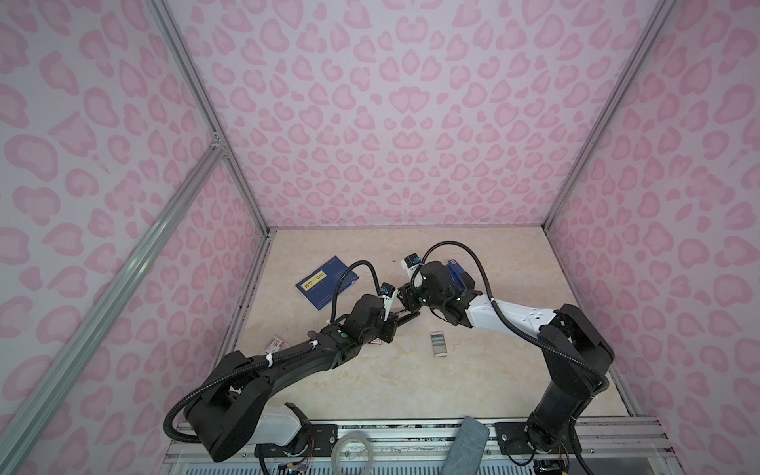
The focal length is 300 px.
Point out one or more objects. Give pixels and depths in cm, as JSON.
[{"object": "silver staple tray", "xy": [438, 341], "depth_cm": 91.5}]
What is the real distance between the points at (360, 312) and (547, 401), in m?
0.42
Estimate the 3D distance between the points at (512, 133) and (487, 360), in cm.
72.5
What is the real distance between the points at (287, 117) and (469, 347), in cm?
89.9
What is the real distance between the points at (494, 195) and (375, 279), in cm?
67.9
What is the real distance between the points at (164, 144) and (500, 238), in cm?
113.2
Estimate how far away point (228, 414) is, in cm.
41.9
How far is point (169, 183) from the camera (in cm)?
75.5
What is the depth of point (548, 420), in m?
0.62
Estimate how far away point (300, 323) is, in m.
0.96
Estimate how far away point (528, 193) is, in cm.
114.8
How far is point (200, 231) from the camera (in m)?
0.87
